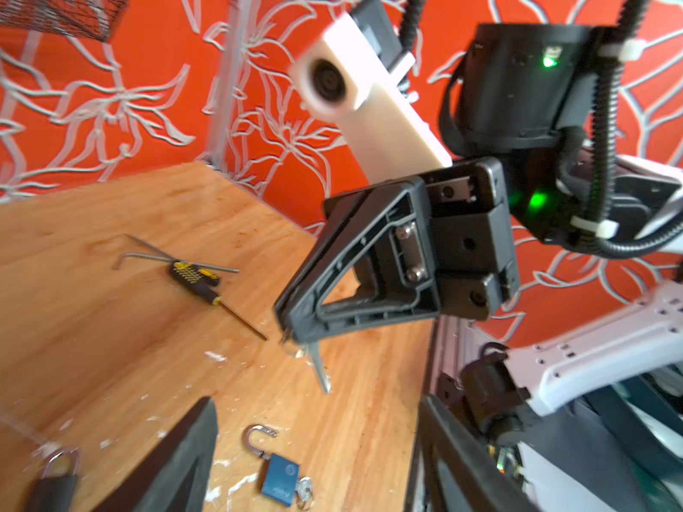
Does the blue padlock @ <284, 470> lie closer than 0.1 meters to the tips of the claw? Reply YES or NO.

NO

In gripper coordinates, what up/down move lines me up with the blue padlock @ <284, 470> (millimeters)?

Down: 263 millimeters

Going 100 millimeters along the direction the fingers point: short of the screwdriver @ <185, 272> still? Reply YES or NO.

YES

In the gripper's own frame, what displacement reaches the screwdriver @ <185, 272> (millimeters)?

Left: 201 millimeters, down: 151 millimeters and forward: 330 millimeters

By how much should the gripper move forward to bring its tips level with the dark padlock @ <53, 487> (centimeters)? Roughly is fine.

8 centimeters

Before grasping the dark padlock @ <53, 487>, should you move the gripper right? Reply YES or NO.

NO

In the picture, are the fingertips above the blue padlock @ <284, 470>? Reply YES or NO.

YES

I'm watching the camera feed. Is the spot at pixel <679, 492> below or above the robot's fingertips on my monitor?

Below

